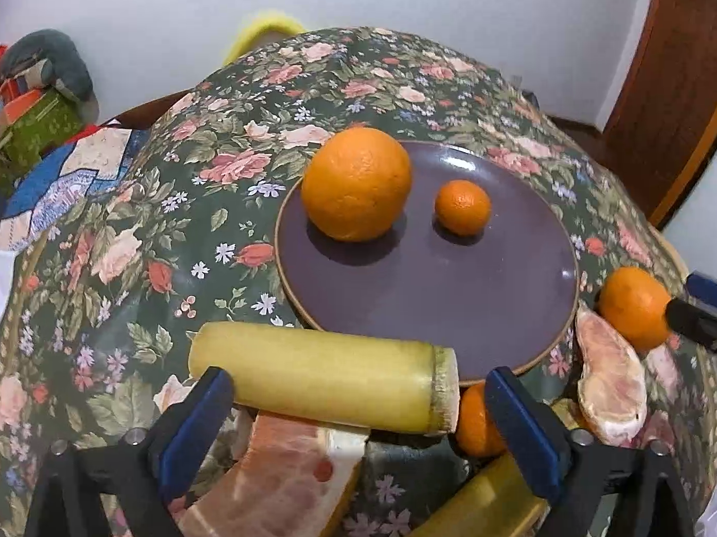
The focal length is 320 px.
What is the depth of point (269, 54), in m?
0.43
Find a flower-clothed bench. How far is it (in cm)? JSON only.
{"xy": [101, 269], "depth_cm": 16.2}
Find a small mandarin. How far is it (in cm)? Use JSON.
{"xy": [463, 206], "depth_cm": 18.5}
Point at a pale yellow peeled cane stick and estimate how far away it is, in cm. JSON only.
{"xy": [325, 379], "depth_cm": 10.6}
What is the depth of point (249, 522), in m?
0.09
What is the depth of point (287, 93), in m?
0.34
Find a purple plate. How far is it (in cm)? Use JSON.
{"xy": [410, 310], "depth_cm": 16.9}
